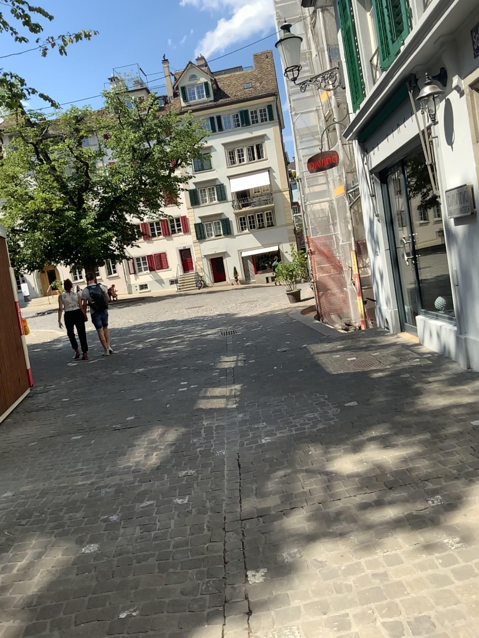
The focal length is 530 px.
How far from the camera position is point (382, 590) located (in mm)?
2172

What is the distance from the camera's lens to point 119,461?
426 centimetres

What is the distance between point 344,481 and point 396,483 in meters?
0.32

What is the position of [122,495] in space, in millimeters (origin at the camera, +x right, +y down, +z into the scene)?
(-798, 1208, 3600)

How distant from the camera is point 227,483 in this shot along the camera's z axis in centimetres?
358

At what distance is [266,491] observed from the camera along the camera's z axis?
3348 mm

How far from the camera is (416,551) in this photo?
238cm

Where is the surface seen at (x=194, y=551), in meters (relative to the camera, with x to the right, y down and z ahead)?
(-0.24, 1.22, 2.77)

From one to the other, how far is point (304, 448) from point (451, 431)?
103cm

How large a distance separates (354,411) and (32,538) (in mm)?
2654

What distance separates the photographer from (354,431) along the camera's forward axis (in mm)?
4078

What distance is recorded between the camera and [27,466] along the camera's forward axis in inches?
173

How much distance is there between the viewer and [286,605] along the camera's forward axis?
220 centimetres

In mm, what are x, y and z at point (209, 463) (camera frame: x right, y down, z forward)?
(-231, 1095, 3984)

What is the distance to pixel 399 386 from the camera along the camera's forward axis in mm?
4996

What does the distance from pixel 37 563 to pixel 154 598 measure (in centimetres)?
84
